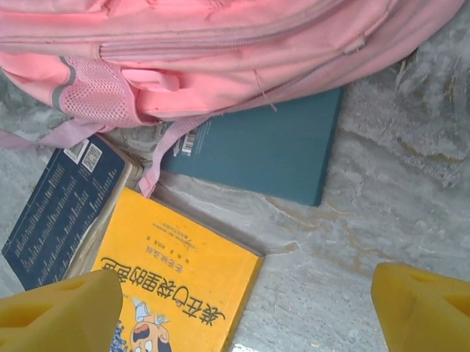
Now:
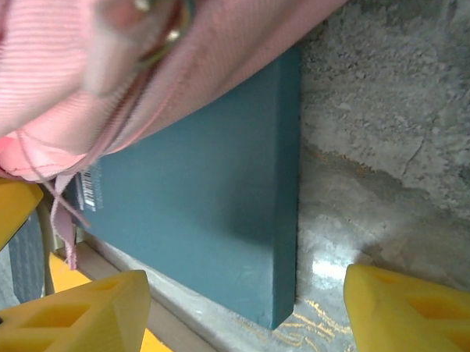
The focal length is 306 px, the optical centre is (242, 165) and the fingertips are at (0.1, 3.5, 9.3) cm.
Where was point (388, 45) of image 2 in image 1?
[377, 95]
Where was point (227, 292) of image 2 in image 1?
[289, 190]
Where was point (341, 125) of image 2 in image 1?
[355, 121]
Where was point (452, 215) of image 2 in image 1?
[394, 154]
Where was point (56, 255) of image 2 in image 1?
[131, 189]
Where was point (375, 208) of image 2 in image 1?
[365, 153]
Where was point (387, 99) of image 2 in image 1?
[374, 113]
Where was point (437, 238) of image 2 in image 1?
[387, 164]
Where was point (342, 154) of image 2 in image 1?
[354, 132]
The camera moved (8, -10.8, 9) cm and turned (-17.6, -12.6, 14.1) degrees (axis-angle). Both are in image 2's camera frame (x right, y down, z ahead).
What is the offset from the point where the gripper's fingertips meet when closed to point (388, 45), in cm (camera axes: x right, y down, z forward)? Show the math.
Same point in image 1: (377, 95)
Lens distortion: small
With the camera's turn undone = (377, 95) rotated by (17.6, 12.6, -14.1) degrees = (456, -87)
Shift in y = -87 - 45 = -132 px
Pixels from centre = -87 - 165 = -252 px
Depth = (focal length * move down - pixels from centre * move ahead) / shift = (306 * (-10.8) - (-252) * 9) / (-132) = (-3304.8 - (-2268)) / (-132) = -1036.8 / (-132) = 7.9 cm
Right of the camera = (x - centre x) * depth / focal length = (388 - 242) * 7.9 / 306 = 3.8 cm
Down from the camera = (y - centre y) * depth / focal length = (45 - 165) * 7.9 / 306 = -3.1 cm
Offset = (right, down, depth) - fingertips = (3.8, -3.1, 7.9) - (0.1, 3.5, 9.3) = (3.7, -6.6, -1.4) cm
Between the fingers? no
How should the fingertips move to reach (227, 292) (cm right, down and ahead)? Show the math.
Same point in image 1: (289, 190)
Lens distortion: small
With the camera's turn undone = (289, 190) rotated by (17.6, 12.6, -14.1) degrees = (357, 71)
Shift in y = 71 - 292 = -221 px
Pixels from centre = 71 - 165 = -94 px
Depth = (focal length * move down - pixels from centre * move ahead) / shift = (306 * (-10.8) - (-94) * 9) / (-221) = (-3304.8 - (-846)) / (-221) = -2458.8 / (-221) = 11.1 cm
Right of the camera = (x - centre x) * depth / focal length = (227 - 242) * 11.1 / 306 = -0.5 cm
Down from the camera = (y - centre y) * depth / focal length = (292 - 165) * 11.1 / 306 = 4.6 cm
Offset = (right, down, depth) - fingertips = (-0.5, 4.6, 11.1) - (0.1, 3.5, 9.3) = (-0.6, 1.1, 1.8) cm
Between the fingers? maybe
